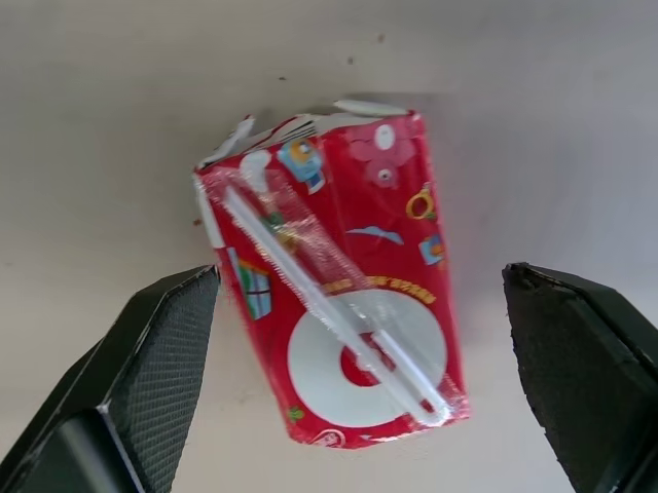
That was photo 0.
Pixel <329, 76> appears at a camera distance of 124 mm.
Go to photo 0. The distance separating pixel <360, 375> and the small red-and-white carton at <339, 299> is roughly 25 mm.
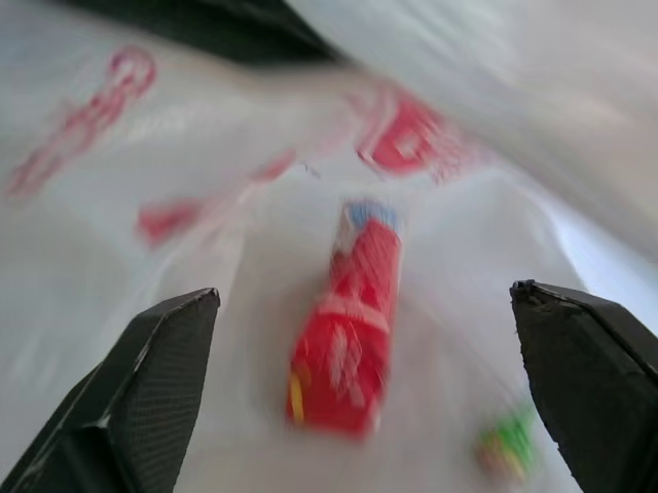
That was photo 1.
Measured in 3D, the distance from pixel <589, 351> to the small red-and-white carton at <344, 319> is 119 mm.
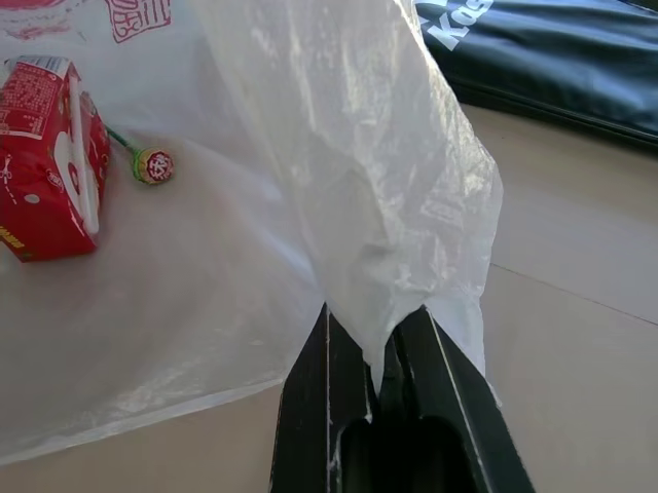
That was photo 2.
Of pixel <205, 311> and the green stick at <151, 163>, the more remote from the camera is the green stick at <151, 163>.
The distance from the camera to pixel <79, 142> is 221 mm.
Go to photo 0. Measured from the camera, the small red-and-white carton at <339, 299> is 113 mm away.
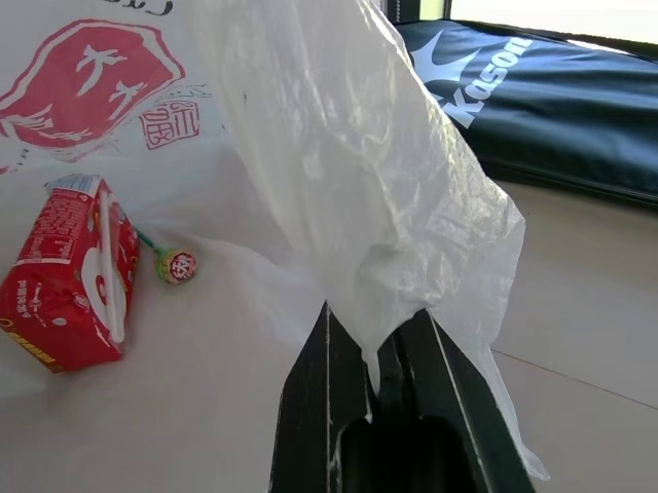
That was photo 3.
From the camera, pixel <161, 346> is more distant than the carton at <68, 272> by 40 mm.
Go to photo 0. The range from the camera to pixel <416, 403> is 122 mm.
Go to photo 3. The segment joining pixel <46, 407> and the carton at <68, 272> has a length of 84 mm.
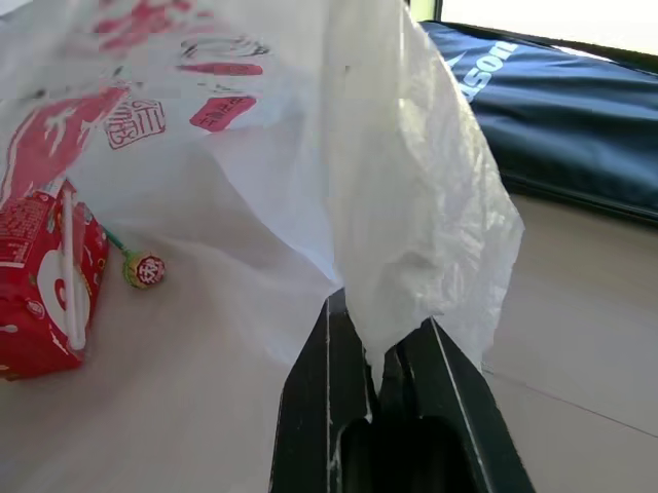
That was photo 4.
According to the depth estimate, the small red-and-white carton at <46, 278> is 204 mm from the camera.
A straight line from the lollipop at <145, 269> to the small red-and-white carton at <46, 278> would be 52 mm long.
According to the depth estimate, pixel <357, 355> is 65 mm from the camera.
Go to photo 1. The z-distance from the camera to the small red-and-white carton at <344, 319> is 182 mm.
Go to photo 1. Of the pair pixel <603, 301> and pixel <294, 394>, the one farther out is pixel <294, 394>.
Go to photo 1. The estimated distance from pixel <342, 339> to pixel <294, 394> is 31 mm.
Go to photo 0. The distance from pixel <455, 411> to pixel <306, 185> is 83 mm.
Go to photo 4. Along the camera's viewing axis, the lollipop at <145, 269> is 245 mm out.
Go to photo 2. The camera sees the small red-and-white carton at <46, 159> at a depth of 185 mm.
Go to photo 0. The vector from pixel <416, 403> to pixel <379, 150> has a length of 75 mm.
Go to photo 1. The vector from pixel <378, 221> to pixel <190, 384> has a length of 157 mm.
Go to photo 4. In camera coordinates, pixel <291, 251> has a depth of 252 mm.
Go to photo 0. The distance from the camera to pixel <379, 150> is 107 mm.
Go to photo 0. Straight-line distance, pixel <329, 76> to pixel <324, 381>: 92 mm.
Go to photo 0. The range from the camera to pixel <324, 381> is 120 mm.
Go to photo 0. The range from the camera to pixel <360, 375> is 120 mm.
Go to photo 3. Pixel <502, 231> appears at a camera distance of 117 mm.
